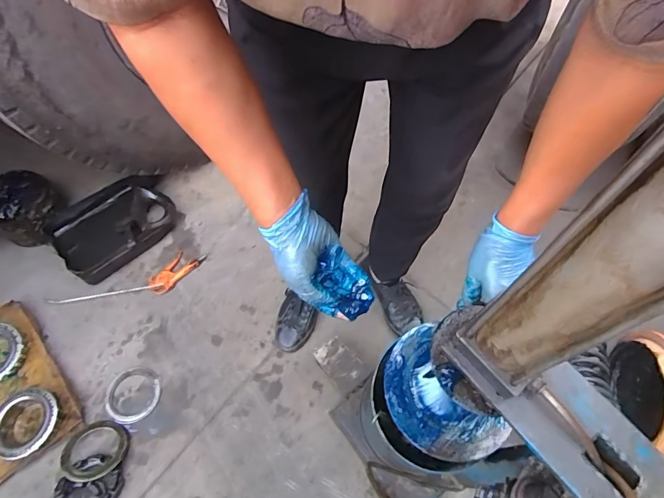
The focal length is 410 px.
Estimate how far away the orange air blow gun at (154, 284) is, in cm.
109.5
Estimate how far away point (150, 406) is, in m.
0.962
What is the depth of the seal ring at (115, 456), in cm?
89.3
